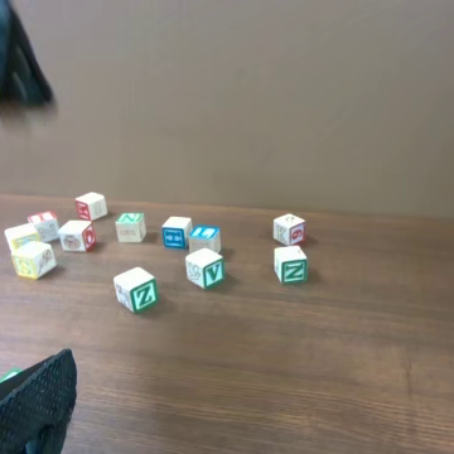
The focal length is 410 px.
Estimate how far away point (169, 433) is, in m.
0.29
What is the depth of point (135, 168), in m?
0.65
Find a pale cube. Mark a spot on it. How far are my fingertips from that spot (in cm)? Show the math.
Where the fingertips would meet: at (272, 376), depth ~ 9.5 cm
Pale cube: at (135, 283), depth ~ 40.5 cm
Forward = object depth - fingertip depth = 40.5 - 9.5 = 31.0 cm
Right of the fingertips ~ -13.6 cm
Down from the fingertips ~ 2.1 cm
Distance = sqrt(forward**2 + right**2 + down**2) = sqrt(31.0**2 + (-13.6)**2 + 2.1**2) = 33.9 cm
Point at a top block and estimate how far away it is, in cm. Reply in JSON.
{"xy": [290, 225], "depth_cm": 52.6}
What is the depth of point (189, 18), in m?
0.54
